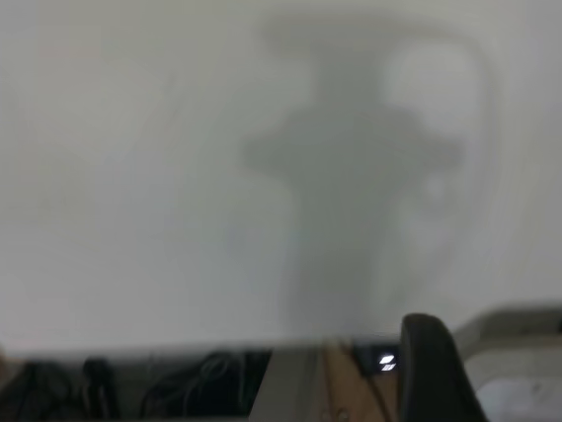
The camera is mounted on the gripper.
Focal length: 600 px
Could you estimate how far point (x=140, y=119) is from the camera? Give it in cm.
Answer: Its depth is about 48.6 cm.
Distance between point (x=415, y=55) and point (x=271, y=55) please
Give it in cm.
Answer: I get 10.6 cm.
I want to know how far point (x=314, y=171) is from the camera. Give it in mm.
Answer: I'd say 472 mm.
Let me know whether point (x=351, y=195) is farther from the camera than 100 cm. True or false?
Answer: false
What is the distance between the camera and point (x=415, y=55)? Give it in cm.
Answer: Somewhere near 44.0 cm.
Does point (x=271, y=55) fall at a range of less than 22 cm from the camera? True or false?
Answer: false
